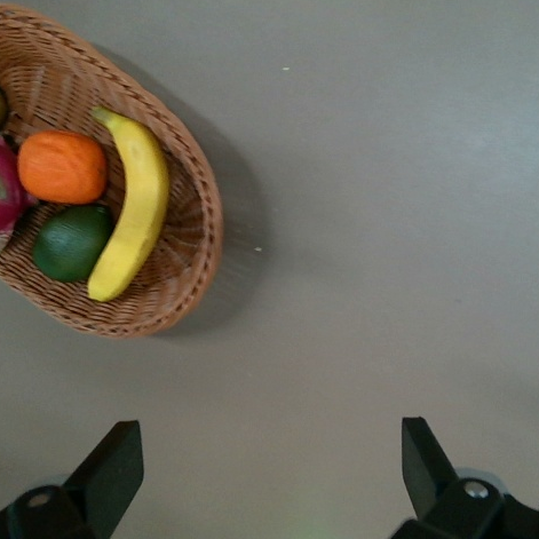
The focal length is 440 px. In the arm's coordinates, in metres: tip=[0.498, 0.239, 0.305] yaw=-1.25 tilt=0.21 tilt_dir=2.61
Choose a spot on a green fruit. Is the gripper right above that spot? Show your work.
Green fruit: pixel (71, 240)
Going straight down, the gripper lands at: (334, 249)
Error right in the image ≈ -0.245 m
Error up in the image ≈ 0.019 m
Image right, in the arm's axes = (cos(yaw), sin(yaw)) = (cos(-1.25), sin(-1.25)) = (0.315, -0.949)
Image up, in the arm's axes = (-sin(yaw), cos(yaw)) = (0.949, 0.315)
Move = error right × image right + error up × image up = -0.245 × (0.315, -0.949) + 0.019 × (0.949, 0.315) = (-0.059, 0.238) m
Goal = tip + move = (0.498, 0.239) + (-0.059, 0.238) = (0.439, 0.477) m
Distance to move = √((-0.059)² + 0.238²) = 0.245 m
Lined up (within 0.02 m)? 0.245 ≥ 0.02, so no
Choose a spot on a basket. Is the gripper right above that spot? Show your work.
Basket: pixel (53, 76)
Going straight down, the gripper lands at: (334, 249)
Error right in the image ≈ -0.280 m
Error up in the image ≈ 0.176 m
Image right, in the arm's axes = (cos(yaw), sin(yaw)) = (cos(-1.25), sin(-1.25)) = (0.315, -0.949)
Image up, in the arm's axes = (-sin(yaw), cos(yaw)) = (0.949, 0.315)
Move = error right × image right + error up × image up = -0.280 × (0.315, -0.949) + 0.176 × (0.949, 0.315) = (0.079, 0.321) m
Goal = tip + move = (0.498, 0.239) + (0.079, 0.321) = (0.577, 0.560) m
Distance to move = √(0.079² + 0.321²) = 0.331 m
Lined up (within 0.02 m)? 0.331 ≥ 0.02, so no
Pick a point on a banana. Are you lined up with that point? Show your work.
Banana: pixel (132, 242)
Going straight down, the gripper lands at: (334, 249)
Error right in the image ≈ -0.192 m
Error up in the image ≈ 0.016 m
Image right, in the arm's axes = (cos(yaw), sin(yaw)) = (cos(-1.25), sin(-1.25)) = (0.315, -0.949)
Image up, in the arm's axes = (-sin(yaw), cos(yaw)) = (0.949, 0.315)
Move = error right × image right + error up × image up = -0.192 × (0.315, -0.949) + 0.016 × (0.949, 0.315) = (-0.045, 0.187) m
Goal = tip + move = (0.498, 0.239) + (-0.045, 0.187) = (0.453, 0.426) m
Distance to move = √((-0.045)² + 0.187²) = 0.192 m
Lined up (within 0.02 m)? 0.192 ≥ 0.02, so no
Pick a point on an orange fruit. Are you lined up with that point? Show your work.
Orange fruit: pixel (61, 161)
Going straight down, the gripper lands at: (334, 249)
Error right in the image ≈ -0.240 m
Error up in the image ≈ 0.093 m
Image right, in the arm's axes = (cos(yaw), sin(yaw)) = (cos(-1.25), sin(-1.25)) = (0.315, -0.949)
Image up, in the arm's axes = (-sin(yaw), cos(yaw)) = (0.949, 0.315)
Move = error right × image right + error up × image up = -0.240 × (0.315, -0.949) + 0.093 × (0.949, 0.315) = (0.013, 0.257) m
Goal = tip + move = (0.498, 0.239) + (0.013, 0.257) = (0.511, 0.496) m
Distance to move = √(0.013² + 0.257²) = 0.257 m
Lined up (within 0.02 m)? 0.257 ≥ 0.02, so no
